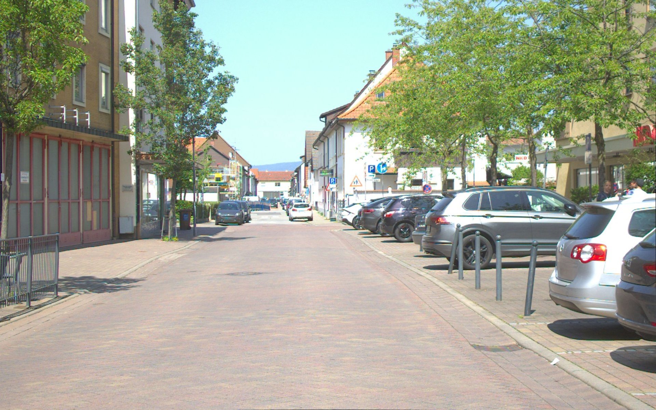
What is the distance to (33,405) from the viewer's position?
28.6 feet

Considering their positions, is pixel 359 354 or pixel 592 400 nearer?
pixel 592 400

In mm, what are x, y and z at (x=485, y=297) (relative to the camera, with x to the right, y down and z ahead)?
(2369, 1429, 17351)

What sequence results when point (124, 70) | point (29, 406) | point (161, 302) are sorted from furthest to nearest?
point (124, 70)
point (161, 302)
point (29, 406)

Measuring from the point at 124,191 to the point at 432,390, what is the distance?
34.6 meters

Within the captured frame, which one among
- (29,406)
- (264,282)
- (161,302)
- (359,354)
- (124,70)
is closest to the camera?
(29,406)

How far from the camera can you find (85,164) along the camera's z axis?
38398 millimetres

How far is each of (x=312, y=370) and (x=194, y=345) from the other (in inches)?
91.2

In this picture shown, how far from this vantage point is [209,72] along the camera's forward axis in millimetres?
42837

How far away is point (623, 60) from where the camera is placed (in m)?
26.5

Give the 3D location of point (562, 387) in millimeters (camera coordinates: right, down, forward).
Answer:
(1997, 1564, 9865)

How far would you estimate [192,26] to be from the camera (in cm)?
4354

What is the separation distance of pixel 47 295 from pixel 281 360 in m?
7.57

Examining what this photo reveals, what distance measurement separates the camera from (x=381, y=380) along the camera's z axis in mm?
9920

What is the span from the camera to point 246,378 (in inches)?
394

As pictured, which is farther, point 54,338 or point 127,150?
point 127,150

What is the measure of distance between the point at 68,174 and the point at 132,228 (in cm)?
801

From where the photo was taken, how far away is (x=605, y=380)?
9834 mm

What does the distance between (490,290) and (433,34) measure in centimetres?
2689

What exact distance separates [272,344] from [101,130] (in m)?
26.6

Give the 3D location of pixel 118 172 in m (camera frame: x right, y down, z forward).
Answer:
(-7.56, -1.03, 42.63)

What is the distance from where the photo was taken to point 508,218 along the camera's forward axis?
75.8 ft

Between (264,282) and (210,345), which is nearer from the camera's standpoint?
(210,345)
